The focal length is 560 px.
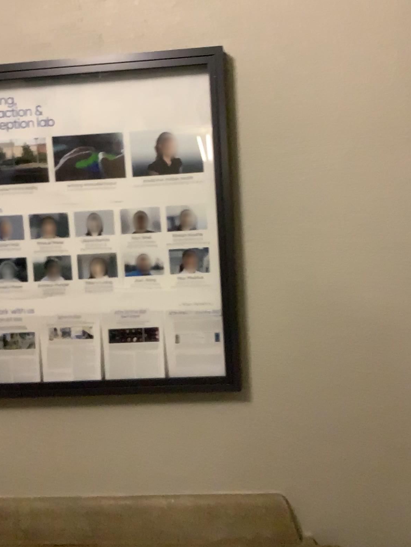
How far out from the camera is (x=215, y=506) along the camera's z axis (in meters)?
1.94

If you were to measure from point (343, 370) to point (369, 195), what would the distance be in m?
0.58

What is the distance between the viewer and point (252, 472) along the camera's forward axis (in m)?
1.94

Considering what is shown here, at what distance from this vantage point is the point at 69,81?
6.11 feet

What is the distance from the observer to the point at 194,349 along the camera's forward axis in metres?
1.92

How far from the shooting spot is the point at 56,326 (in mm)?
1961

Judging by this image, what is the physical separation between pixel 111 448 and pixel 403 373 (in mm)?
1028

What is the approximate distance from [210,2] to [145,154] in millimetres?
529

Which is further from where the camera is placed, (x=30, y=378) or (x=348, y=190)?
(x=30, y=378)

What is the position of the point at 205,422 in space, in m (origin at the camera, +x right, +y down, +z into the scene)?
(0.00, 0.51, 1.95)

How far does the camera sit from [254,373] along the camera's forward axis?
6.24 ft

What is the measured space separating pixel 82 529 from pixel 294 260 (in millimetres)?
1175

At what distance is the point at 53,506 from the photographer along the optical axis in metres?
2.02

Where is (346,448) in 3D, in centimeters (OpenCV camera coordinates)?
(47, 58, 189)

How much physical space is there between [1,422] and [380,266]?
4.66 ft

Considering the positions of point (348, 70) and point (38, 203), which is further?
point (38, 203)

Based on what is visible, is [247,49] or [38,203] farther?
[38,203]

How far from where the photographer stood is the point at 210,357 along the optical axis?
1.92 meters

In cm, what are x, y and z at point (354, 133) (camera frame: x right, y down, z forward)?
(48, -45, 178)

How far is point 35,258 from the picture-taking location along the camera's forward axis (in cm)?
195

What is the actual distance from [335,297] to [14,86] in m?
1.29
